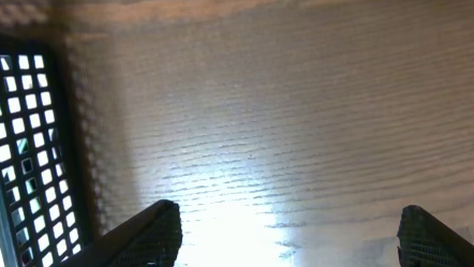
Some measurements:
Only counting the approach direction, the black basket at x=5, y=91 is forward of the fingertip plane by 10.5 cm.
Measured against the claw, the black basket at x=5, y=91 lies left.
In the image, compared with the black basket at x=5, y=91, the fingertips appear lower.
